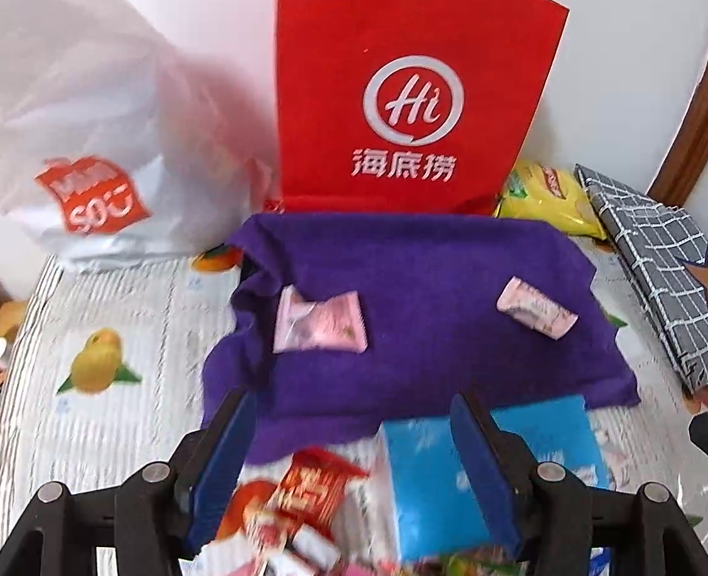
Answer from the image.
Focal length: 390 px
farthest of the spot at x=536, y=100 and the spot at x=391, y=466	spot at x=536, y=100
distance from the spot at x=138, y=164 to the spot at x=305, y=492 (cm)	26.5
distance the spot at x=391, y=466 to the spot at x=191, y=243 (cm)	27.0
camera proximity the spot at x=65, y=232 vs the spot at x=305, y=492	spot at x=305, y=492
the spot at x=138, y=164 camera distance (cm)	25.4
